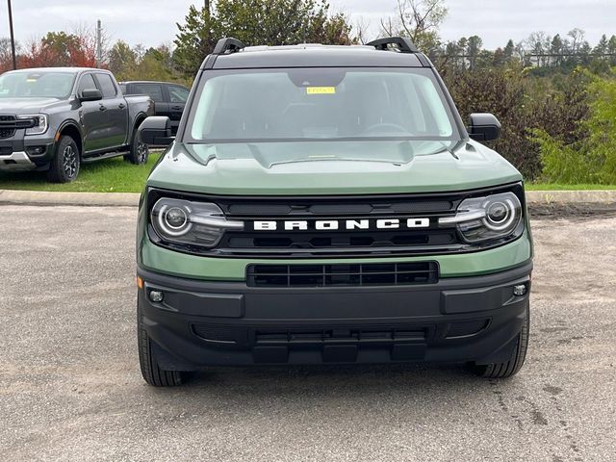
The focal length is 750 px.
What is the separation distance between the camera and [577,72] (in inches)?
727

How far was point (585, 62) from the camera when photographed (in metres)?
47.4

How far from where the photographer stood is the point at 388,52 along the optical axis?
5.00 metres

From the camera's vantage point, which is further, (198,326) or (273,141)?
(273,141)

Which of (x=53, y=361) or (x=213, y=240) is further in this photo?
(x=53, y=361)

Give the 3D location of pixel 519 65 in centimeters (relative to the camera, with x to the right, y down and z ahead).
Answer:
(675, -527, 2383)

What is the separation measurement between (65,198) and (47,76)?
2.89 meters

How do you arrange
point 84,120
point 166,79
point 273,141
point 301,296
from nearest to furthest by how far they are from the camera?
point 301,296
point 273,141
point 84,120
point 166,79

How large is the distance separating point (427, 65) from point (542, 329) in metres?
1.84

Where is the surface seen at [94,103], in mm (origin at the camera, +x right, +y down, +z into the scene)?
(-3488, -2087, 12211)

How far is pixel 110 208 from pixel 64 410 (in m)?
6.28

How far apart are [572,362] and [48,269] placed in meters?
4.37

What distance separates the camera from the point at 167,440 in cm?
325

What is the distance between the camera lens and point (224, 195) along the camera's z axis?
3172 millimetres

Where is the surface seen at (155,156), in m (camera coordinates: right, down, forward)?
(-3.21, -1.57, 15.71)

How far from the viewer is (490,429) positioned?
10.8 ft

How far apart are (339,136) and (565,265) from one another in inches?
118

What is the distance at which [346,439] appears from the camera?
324 centimetres

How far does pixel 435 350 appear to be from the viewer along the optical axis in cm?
332

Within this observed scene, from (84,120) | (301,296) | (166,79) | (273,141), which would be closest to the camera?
(301,296)

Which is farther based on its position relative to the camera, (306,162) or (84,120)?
(84,120)

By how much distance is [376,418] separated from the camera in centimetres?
345

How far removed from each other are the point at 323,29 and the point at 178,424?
921 inches
